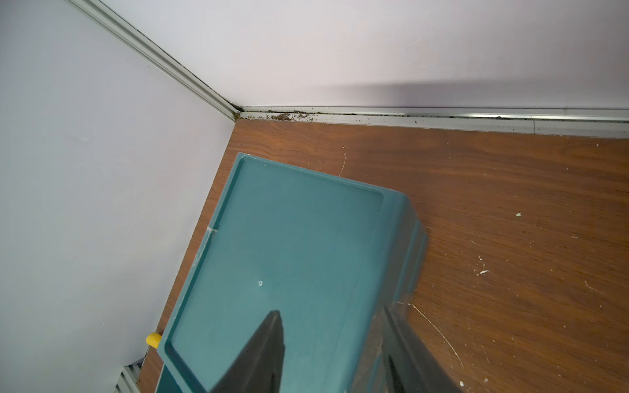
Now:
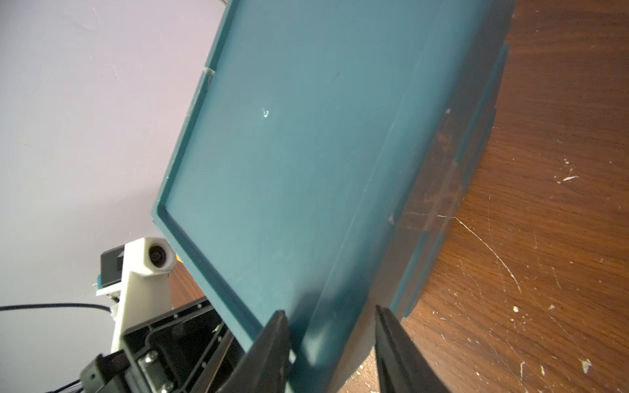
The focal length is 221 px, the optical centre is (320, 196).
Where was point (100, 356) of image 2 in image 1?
moved
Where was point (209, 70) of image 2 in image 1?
[213, 230]
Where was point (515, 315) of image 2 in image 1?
[461, 389]
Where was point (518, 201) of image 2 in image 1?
[452, 289]
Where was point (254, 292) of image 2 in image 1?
out of view
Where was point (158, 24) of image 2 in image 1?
[149, 128]
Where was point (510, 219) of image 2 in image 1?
[449, 304]
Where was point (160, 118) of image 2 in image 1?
[144, 205]
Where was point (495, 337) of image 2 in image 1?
out of view
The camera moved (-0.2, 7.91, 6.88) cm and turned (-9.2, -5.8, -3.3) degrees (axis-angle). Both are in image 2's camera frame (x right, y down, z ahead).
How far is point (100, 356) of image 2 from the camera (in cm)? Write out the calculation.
Match in image 1: it moved, so can't triangulate
Depth by eye: about 14.7 cm
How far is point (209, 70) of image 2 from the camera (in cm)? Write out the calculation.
Match in image 1: (213, 230)
Lens distortion: small, but non-square pixels can throw off triangulation
Depth by eye: about 17.0 cm
